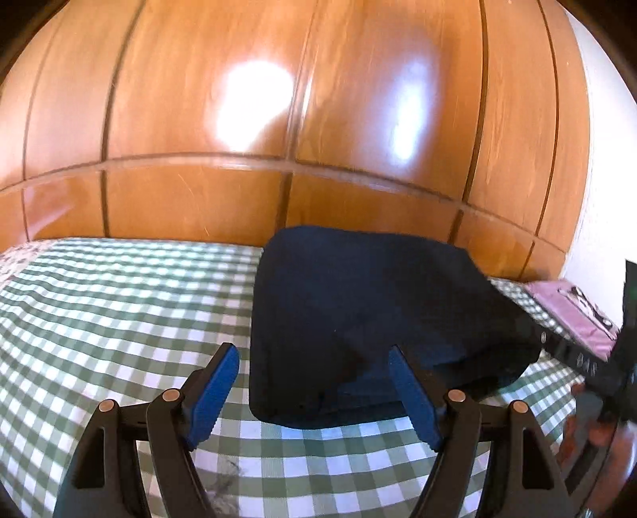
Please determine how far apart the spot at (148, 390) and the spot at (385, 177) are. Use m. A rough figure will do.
0.46m.
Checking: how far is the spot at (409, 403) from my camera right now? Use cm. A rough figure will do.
8cm.
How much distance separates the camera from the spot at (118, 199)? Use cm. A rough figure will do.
34cm.
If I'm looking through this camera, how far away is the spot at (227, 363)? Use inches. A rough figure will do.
4in.
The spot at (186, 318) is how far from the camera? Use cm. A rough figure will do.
22cm.
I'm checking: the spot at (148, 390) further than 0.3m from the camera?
No.
